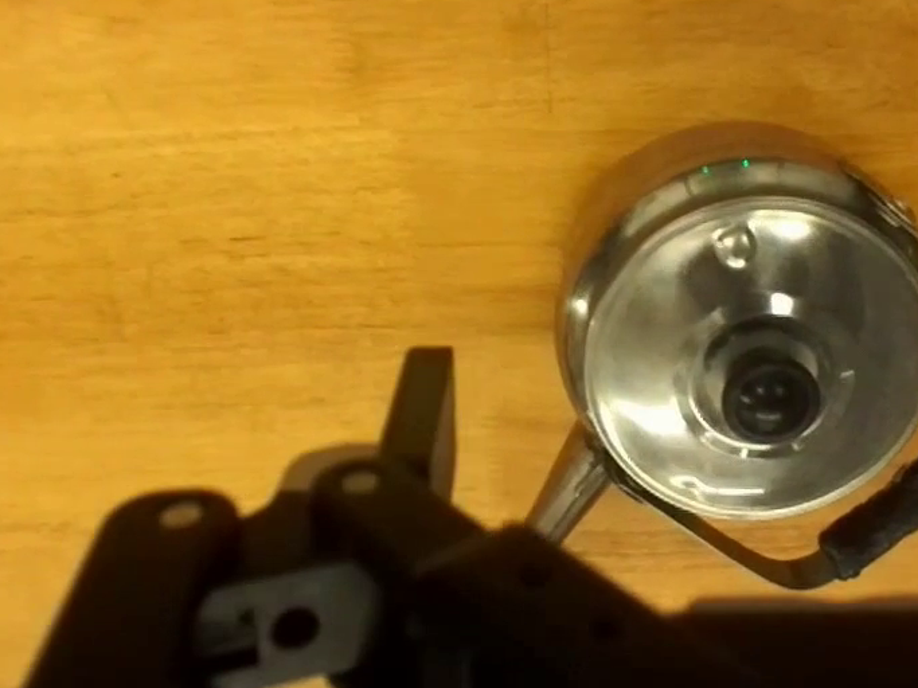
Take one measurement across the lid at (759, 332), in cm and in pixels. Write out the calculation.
True size ≈ 10.0 cm
Edges: (740, 518), (778, 159)
Apparent size = sqrt((778 - 740)^2 + (518 - 159)^2) = 361 px
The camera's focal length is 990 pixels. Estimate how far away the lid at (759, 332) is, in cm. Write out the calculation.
Distance from the camera = focal length * true size / apparent size = 990 * 10.0 / 361 = 27.4 cm
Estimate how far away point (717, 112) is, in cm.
31.5
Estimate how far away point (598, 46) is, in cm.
30.9
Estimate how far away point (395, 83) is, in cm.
31.7
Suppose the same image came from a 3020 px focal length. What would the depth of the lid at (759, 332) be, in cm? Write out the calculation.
Distance from the camera = focal length * true size / apparent size = 3020 * 10.0 / 361 = 83.7 cm
